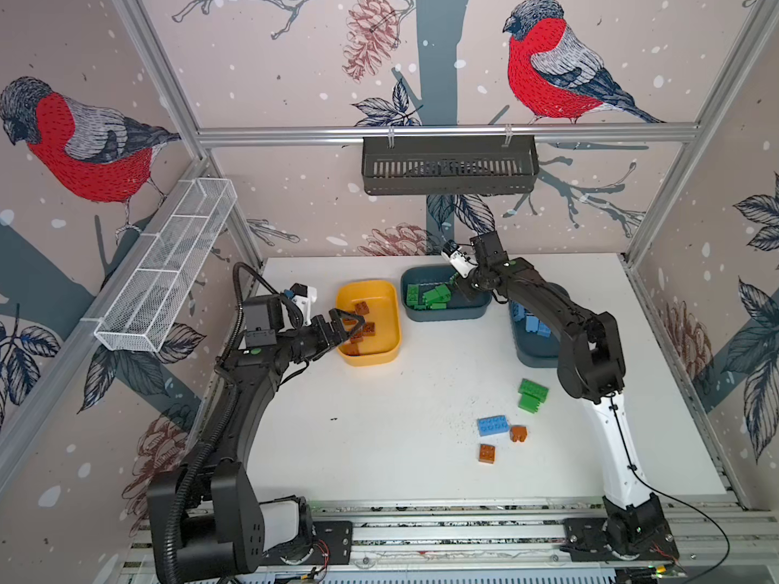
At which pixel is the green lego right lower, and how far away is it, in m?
(528, 403), 0.926 m
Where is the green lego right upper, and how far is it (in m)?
(532, 389), 0.942 m
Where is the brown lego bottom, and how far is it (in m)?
(487, 453), 0.840 m
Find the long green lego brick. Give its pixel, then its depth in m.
(413, 289), 1.144 m
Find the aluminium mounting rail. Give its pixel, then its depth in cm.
(448, 537), 76.3 cm
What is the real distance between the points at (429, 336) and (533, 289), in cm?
40.7
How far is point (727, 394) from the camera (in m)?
0.89
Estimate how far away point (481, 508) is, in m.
0.81
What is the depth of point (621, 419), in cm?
64.9
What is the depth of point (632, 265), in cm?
129.0
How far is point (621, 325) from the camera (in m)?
1.08
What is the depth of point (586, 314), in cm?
65.9
